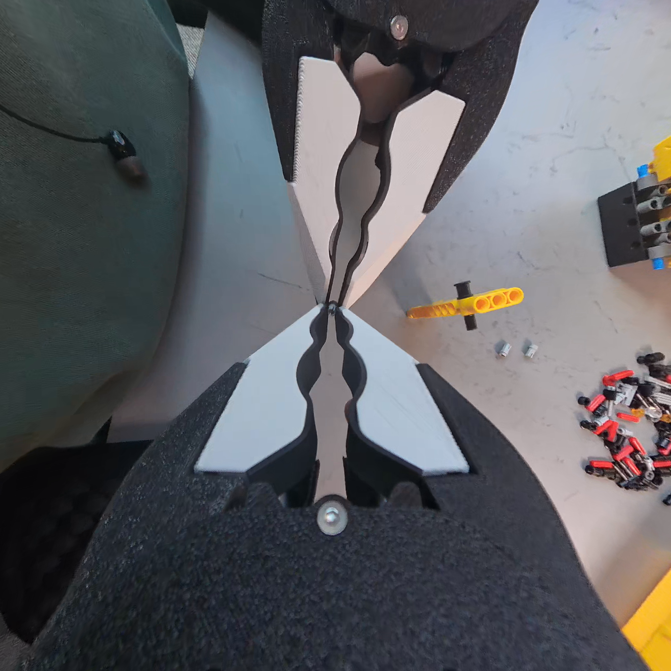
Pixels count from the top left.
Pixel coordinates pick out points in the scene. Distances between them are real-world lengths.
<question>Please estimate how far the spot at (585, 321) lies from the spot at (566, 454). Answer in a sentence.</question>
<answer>It comes to 107 millimetres.</answer>
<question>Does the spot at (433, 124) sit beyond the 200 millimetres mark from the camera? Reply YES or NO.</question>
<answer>NO</answer>
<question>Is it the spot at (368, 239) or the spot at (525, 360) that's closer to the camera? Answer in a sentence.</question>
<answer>The spot at (368, 239) is nearer.</answer>
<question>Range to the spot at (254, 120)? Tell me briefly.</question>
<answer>200 millimetres or so.</answer>
